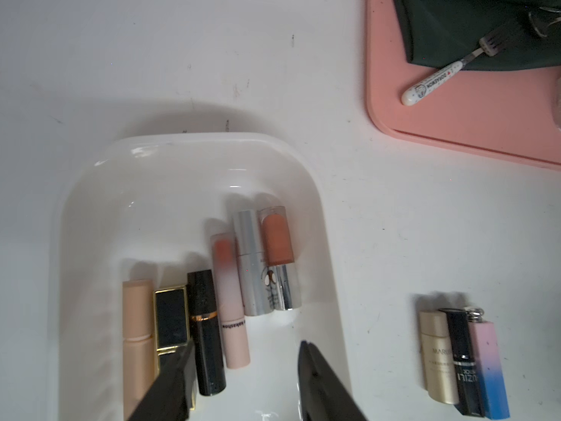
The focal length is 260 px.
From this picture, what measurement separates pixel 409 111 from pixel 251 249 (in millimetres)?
218

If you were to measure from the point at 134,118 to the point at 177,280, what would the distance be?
0.137 m

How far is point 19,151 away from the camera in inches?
7.04

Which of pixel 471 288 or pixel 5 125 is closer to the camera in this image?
pixel 5 125

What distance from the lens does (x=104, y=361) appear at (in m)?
0.156

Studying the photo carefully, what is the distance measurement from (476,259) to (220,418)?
0.269 meters

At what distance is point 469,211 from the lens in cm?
28.7

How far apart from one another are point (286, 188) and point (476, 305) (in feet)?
0.704

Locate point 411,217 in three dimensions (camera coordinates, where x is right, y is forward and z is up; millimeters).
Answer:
(123, 267, -7)

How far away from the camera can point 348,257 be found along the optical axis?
0.241 meters

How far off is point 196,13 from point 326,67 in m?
0.140

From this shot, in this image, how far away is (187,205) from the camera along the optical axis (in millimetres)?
205

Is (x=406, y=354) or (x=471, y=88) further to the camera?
(x=471, y=88)

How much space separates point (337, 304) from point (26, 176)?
0.811 ft

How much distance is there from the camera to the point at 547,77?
0.350 metres

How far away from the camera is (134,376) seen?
0.520ft

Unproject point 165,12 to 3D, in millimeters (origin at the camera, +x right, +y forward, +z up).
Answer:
(-113, 236, 180)

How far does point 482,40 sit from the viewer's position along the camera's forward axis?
1.069ft

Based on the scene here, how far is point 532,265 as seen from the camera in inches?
11.65

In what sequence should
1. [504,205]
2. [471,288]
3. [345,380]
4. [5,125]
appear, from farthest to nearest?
[504,205] > [471,288] > [5,125] > [345,380]

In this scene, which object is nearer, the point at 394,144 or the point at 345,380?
the point at 345,380

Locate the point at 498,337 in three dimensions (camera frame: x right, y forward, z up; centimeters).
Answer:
(20.0, 26.9, -11.1)

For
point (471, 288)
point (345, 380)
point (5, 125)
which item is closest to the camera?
point (345, 380)
